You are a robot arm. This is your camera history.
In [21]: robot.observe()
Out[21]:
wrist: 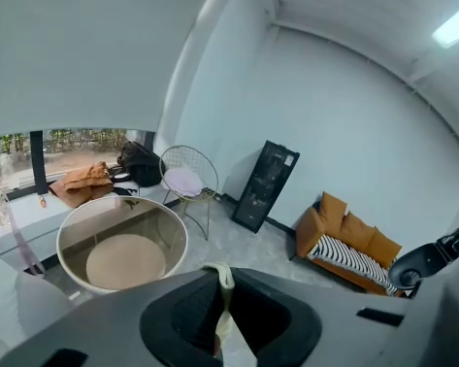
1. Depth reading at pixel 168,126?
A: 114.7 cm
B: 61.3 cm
A
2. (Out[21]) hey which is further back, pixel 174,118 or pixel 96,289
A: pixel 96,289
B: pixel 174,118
B
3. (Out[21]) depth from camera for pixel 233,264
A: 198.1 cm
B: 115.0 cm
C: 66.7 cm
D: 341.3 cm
B
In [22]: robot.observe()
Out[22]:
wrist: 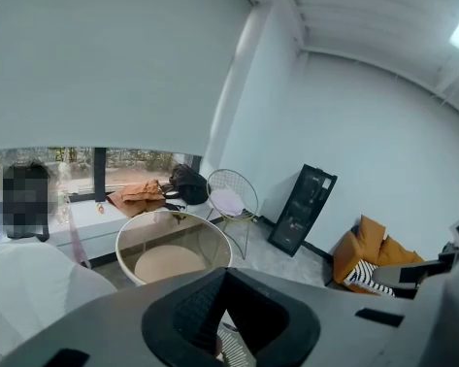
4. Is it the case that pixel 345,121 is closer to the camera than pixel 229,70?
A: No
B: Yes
A
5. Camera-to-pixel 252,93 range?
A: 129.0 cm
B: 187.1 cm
A
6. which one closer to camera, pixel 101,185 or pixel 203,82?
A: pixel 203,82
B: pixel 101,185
B
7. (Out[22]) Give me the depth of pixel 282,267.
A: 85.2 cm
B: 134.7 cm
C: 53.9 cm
B
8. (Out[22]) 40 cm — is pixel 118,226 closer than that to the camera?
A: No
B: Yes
A
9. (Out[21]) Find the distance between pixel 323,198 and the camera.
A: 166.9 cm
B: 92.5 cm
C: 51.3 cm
A
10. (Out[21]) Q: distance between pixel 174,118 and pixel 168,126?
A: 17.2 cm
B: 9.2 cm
B
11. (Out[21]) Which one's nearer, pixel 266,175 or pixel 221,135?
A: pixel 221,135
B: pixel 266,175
B
